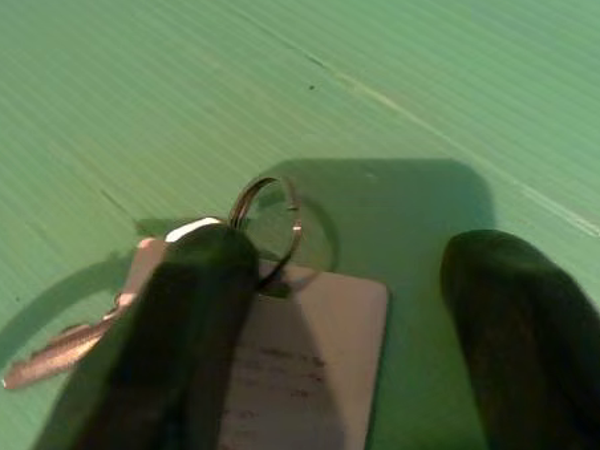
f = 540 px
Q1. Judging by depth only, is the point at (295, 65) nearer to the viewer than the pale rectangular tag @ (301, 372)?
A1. no

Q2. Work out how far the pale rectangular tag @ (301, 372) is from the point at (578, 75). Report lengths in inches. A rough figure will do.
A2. Best guess: 3 in.

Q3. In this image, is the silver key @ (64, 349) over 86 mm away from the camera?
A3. yes

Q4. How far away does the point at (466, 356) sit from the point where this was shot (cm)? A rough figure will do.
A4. Maybe 10 cm.

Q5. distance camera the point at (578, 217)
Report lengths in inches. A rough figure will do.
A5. 4 in.

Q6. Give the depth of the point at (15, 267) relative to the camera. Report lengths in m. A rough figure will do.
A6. Looks like 0.12 m.

